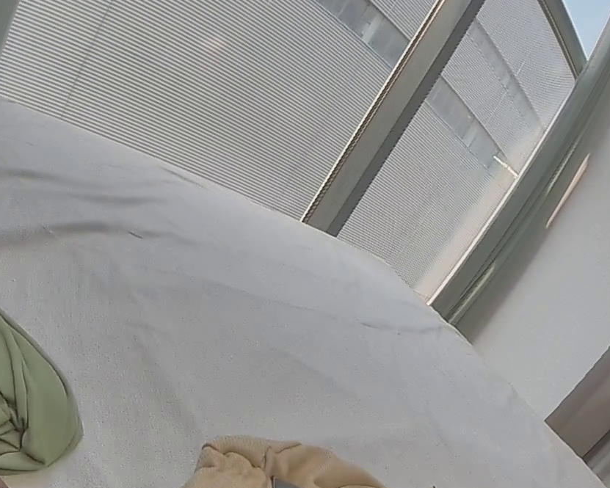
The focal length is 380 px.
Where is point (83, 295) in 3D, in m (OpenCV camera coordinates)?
(-0.224, 0.049, 0.342)

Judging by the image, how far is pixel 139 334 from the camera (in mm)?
345

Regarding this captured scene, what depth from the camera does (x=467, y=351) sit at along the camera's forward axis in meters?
1.182

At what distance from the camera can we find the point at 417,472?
40.8 cm

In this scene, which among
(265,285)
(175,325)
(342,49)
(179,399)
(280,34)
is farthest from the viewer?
(342,49)

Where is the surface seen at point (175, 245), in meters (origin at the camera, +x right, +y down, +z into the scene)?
(-0.207, 0.000, 0.585)

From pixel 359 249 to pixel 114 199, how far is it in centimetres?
124.3

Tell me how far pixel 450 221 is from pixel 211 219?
1510 mm

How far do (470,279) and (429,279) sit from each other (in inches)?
8.87

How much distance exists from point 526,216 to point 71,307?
86.45 inches

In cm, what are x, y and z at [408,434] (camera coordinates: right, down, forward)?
(14.7, 25.4, 47.5)

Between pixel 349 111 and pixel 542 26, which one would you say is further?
pixel 542 26

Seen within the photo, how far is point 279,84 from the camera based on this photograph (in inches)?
52.01

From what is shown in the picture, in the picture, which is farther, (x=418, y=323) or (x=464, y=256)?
(x=464, y=256)

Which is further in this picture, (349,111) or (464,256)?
(464,256)

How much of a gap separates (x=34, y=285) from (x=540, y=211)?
229.3 cm

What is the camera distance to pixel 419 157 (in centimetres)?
166.7

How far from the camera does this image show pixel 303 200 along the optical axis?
5.280ft

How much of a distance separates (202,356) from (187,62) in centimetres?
106.5

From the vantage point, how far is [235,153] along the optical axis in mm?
1361

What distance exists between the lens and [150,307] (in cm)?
39.6

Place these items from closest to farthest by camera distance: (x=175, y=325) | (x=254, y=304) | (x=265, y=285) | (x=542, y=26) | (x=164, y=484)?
1. (x=164, y=484)
2. (x=175, y=325)
3. (x=254, y=304)
4. (x=265, y=285)
5. (x=542, y=26)

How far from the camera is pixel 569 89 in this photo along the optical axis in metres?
1.975
